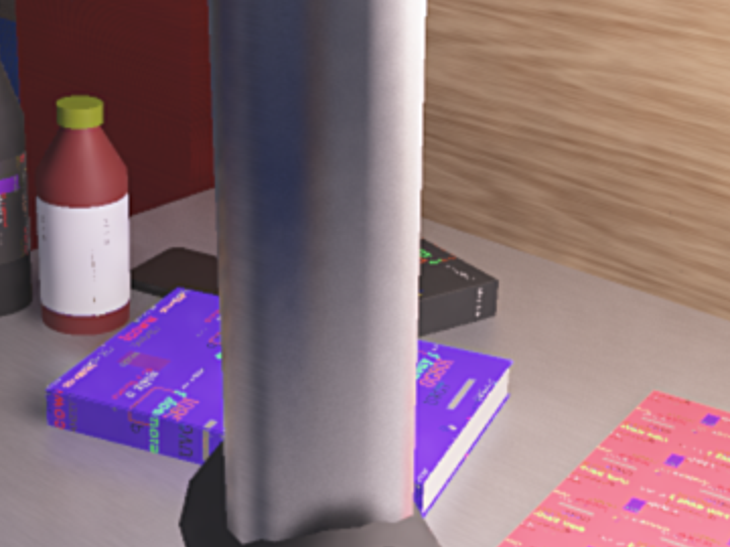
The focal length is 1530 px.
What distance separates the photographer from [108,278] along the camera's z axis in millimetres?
1038

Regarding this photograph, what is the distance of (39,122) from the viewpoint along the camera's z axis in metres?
2.297

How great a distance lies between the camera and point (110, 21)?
2127 millimetres

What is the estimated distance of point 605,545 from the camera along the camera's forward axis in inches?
32.37

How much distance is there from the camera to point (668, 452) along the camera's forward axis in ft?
3.009

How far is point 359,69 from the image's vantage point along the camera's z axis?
0.466 m

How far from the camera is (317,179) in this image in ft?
1.566
